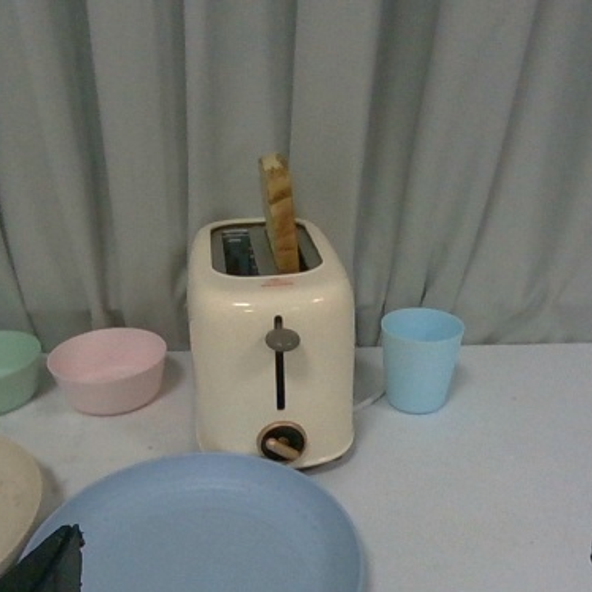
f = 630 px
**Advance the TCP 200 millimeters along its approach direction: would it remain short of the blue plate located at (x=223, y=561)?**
yes

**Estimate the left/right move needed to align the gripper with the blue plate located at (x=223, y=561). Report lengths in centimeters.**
3.5 centimeters left

